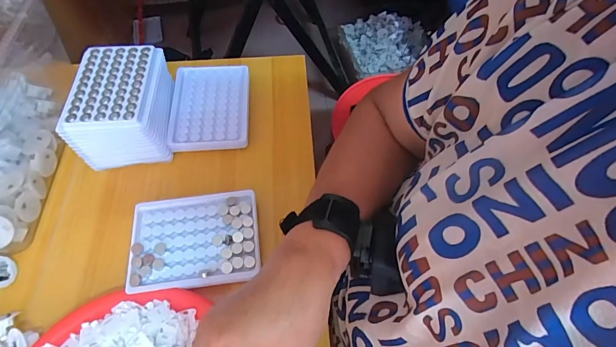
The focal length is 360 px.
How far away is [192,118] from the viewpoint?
0.463 m

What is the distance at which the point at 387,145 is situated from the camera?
13.60 inches

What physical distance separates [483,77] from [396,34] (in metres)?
0.966

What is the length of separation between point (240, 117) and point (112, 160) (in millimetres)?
161

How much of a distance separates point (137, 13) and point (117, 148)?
1086 mm

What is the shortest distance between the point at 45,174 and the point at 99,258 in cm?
12.3

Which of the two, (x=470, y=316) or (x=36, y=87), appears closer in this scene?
(x=470, y=316)

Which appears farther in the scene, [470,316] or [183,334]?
[183,334]

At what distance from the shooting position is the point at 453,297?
20.2cm

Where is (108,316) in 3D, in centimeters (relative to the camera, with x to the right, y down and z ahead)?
(-18.7, 13.4, 33.9)

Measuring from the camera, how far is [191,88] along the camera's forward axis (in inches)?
19.14

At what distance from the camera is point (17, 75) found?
0.488 meters

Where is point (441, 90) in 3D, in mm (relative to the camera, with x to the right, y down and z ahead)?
(97, -60, 262)

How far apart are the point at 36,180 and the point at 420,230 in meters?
0.427

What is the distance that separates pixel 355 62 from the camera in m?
1.096

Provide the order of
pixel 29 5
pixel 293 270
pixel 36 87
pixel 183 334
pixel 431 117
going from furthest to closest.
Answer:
pixel 36 87 > pixel 29 5 > pixel 183 334 > pixel 431 117 > pixel 293 270

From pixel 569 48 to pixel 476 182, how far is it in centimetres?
7.9

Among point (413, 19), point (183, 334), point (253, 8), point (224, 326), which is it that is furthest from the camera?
point (413, 19)

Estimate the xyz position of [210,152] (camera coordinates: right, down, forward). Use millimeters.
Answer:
(-123, -27, 454)

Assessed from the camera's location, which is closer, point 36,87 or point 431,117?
point 431,117

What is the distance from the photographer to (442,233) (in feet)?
0.695

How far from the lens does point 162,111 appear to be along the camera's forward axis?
1.433 feet

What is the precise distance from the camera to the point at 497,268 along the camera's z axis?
0.187m
